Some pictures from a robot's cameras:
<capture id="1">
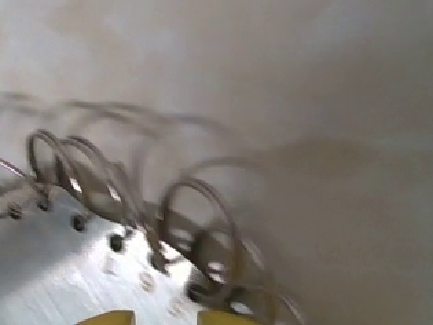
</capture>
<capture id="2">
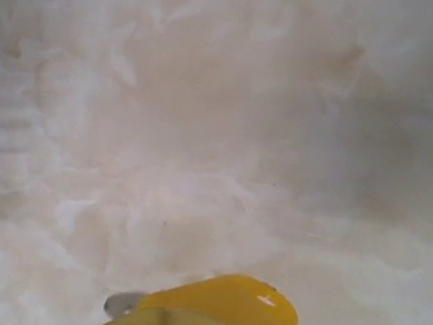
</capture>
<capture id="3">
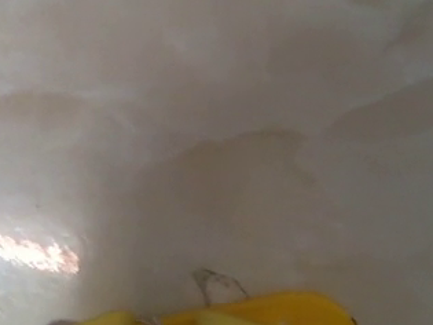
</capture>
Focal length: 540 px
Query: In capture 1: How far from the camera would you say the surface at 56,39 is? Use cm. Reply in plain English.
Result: It's roughly 11.2 cm from the lens.
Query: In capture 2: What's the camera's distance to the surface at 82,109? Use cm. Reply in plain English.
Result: The depth is 22.1 cm.
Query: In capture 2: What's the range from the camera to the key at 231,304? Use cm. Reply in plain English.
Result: Looks like 17.9 cm.
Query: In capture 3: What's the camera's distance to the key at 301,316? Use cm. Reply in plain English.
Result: Looks like 9.4 cm.
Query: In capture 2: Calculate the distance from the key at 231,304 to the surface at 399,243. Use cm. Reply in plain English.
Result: I'd say 5.5 cm.
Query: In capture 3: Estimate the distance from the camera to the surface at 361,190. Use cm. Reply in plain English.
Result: 9.0 cm or so.
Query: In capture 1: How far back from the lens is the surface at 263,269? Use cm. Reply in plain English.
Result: That's 10.3 cm.
